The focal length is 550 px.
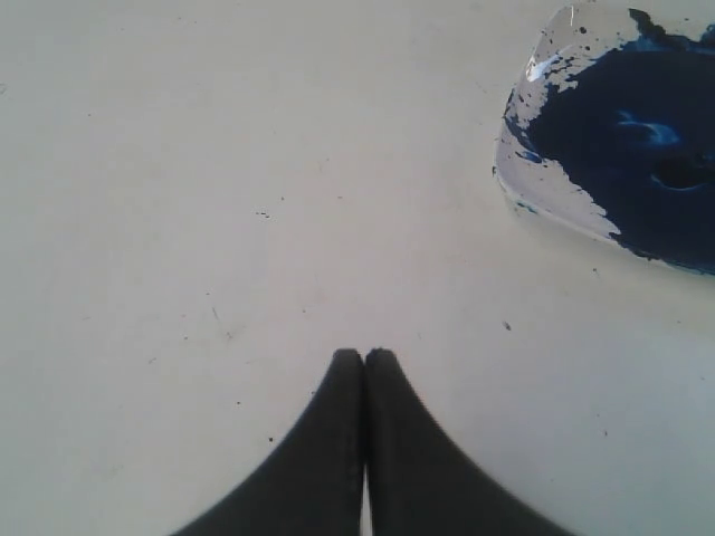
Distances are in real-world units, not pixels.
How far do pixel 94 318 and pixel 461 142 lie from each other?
200 millimetres

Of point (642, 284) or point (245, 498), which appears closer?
point (245, 498)

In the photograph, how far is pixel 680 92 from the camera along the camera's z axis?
0.304 meters

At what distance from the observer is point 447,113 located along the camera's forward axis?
315 mm

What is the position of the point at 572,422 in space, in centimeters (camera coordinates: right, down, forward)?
(7.7, 6.3, 19.7)

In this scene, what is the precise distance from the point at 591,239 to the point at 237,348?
0.165 m

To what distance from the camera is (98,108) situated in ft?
1.043

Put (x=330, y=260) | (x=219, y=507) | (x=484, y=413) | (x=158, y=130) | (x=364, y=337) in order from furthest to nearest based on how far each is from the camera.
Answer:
(x=158, y=130), (x=330, y=260), (x=364, y=337), (x=484, y=413), (x=219, y=507)

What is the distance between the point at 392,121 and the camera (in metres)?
0.310

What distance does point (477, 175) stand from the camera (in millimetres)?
283

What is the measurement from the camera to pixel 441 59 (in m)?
0.349

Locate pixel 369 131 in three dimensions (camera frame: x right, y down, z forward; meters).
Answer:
(0.007, -0.063, 0.305)

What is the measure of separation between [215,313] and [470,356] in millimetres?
105

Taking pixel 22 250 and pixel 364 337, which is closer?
pixel 364 337

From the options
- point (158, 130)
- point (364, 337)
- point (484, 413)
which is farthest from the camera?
point (158, 130)

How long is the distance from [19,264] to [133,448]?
0.355ft

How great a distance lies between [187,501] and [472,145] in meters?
0.215

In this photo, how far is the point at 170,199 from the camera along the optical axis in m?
0.272

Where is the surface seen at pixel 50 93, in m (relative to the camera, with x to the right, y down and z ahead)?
(-0.180, -0.089, 0.327)

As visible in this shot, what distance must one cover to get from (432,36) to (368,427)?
1.069 feet

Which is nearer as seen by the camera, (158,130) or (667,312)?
(667,312)

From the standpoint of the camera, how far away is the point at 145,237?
0.255 metres

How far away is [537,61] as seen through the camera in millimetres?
312
